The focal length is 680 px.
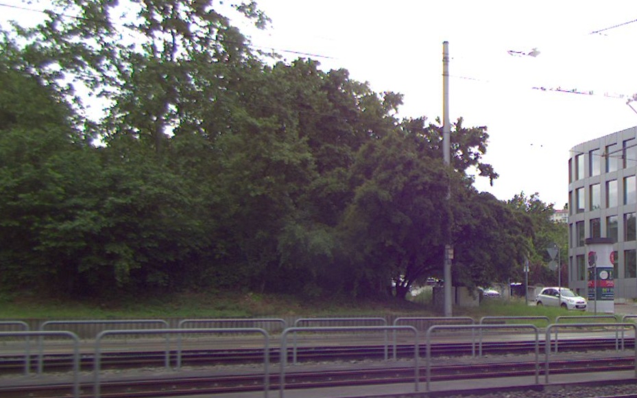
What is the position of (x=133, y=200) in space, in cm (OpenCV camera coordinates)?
(-613, 12, 2490)

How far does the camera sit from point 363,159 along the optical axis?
2822 cm

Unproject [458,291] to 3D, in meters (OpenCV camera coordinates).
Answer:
(7.00, 4.43, 33.30)

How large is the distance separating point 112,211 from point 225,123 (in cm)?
785

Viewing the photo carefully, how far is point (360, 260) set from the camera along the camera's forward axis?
90.7 ft

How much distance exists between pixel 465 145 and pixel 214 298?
484 inches

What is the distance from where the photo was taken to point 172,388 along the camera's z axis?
32.2 feet

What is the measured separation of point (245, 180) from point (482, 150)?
10.5 metres

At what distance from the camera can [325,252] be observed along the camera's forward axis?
95.2ft

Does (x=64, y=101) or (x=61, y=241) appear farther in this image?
(x=64, y=101)

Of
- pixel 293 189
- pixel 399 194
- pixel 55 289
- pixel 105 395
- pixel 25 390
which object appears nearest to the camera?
pixel 105 395

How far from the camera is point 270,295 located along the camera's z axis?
2724 centimetres

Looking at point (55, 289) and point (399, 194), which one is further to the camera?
point (399, 194)

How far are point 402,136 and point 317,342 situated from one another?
1333cm

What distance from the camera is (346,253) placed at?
2786 centimetres

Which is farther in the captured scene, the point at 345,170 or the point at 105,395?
the point at 345,170

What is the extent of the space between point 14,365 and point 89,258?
36.6 ft

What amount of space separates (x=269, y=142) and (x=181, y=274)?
19.3 feet

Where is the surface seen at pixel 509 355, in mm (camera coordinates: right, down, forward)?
(4166, 3278, 14181)

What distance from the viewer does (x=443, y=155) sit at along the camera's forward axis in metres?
28.7

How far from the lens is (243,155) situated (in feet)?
87.3

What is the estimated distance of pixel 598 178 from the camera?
6625 cm

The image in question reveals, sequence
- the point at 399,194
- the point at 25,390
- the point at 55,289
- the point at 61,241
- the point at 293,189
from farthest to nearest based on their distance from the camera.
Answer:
the point at 293,189 > the point at 399,194 > the point at 55,289 > the point at 61,241 > the point at 25,390
